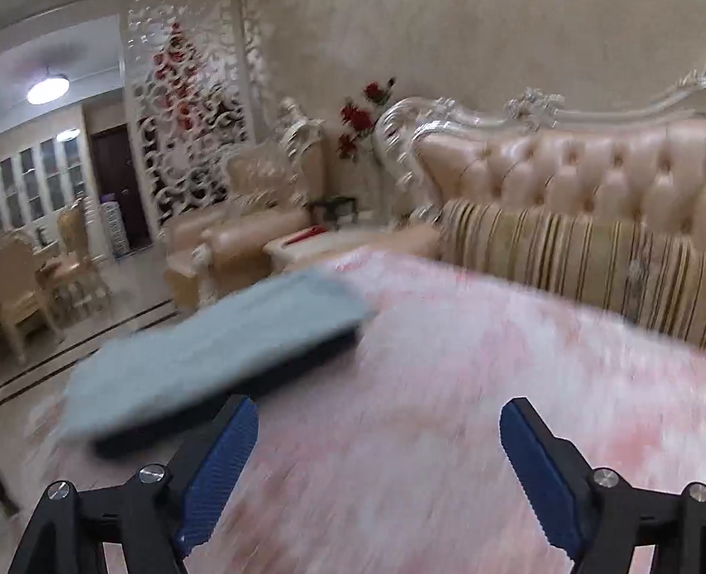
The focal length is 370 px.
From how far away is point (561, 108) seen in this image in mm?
898

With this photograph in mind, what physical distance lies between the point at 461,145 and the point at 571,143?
353 mm

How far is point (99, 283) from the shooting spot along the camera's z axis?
318.9 centimetres

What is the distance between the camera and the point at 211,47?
86.08 inches

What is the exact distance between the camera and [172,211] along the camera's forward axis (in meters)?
2.332

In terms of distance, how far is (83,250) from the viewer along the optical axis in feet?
9.328

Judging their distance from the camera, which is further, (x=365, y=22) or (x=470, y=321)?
(x=365, y=22)

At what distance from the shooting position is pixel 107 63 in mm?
3414

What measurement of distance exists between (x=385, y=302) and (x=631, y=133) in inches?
32.49

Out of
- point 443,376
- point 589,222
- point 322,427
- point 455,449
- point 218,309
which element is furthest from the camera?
point 589,222

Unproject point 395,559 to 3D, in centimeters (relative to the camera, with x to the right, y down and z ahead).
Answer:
(2.7, 18.9, 20.4)

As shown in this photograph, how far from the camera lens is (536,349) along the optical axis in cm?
40.1

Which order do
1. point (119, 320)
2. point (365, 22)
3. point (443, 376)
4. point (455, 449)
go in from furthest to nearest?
point (119, 320), point (365, 22), point (443, 376), point (455, 449)

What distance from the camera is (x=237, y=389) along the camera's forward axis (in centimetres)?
36.1

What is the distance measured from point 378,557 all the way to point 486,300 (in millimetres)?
411

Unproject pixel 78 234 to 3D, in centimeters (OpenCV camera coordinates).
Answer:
(-264.3, -53.2, 278.6)

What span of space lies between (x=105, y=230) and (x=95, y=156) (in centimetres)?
114.1

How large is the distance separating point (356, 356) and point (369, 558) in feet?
0.853

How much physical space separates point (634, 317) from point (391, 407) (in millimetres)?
603

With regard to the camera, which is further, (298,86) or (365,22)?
(298,86)

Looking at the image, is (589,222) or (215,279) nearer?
(589,222)

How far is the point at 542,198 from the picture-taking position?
34.59 inches

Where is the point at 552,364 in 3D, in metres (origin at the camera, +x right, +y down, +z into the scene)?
(0.228, 0.088, 0.371)
